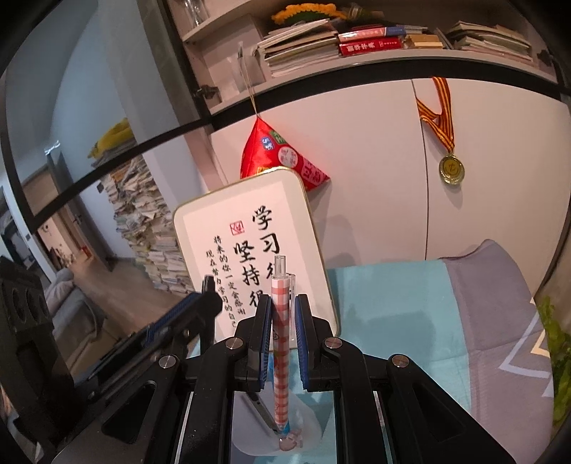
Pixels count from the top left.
[request] What's farther from the viewpoint: the spot at x=326, y=291 or the spot at x=368, y=248?
[reply] the spot at x=368, y=248
[request] What's farther from the viewpoint: the spot at x=293, y=243 or the spot at x=404, y=280?
[reply] the spot at x=404, y=280
[request] What's farther from the viewpoint: the spot at x=395, y=240 or the spot at x=377, y=159?
[reply] the spot at x=395, y=240
[request] What's the depth of the spot at x=99, y=232 in this frame (m)?
[reply] 2.359 metres
[request] If you measured straight from the spot at x=99, y=232 to the spot at x=326, y=291 with a ruler, what would you get (m)?
[reply] 3.448 metres
[request] How distant is the spot at x=404, y=280 from the spot at x=293, y=243 (m)?
[reply] 0.205 metres
